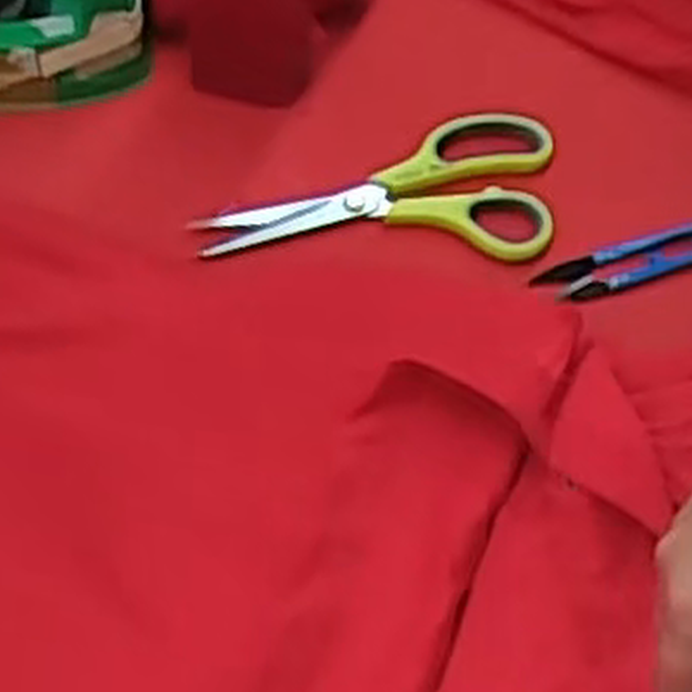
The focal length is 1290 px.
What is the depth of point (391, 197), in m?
0.644
